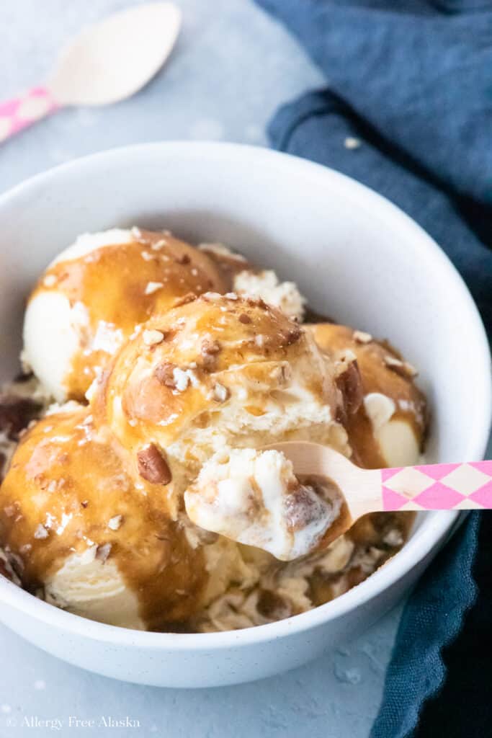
Input: camera to the chopped pecan piece at 351,388 distance pls
[A] 15.8 cm
[B] 7.9 cm
[C] 31.7 cm
[D] 63.6 cm
Output: C
Input: Check if the vanilla ice cream scoop at 218,386 is closer to camera than the point at 45,318.
[A] Yes
[B] No
Output: A
Input: Which object, the point at 385,21 or the point at 335,480, has more distance to the camera?
[A] the point at 385,21
[B] the point at 335,480
Output: A
Input: depth from camera for the point at 334,561
[A] 31.8 cm
[B] 55.7 cm
Output: A
Input: How far is the vanilla ice cream scoop at 218,386 to the chopped pecan piece at 351,388?
[A] 4.0 cm
[B] 1.6 cm
[C] 6.4 cm
[D] 2.5 cm
Output: A
Input: how far the point at 334,561 from the point at 45,318
[A] 21.0 cm
[B] 10.2 cm
Output: B
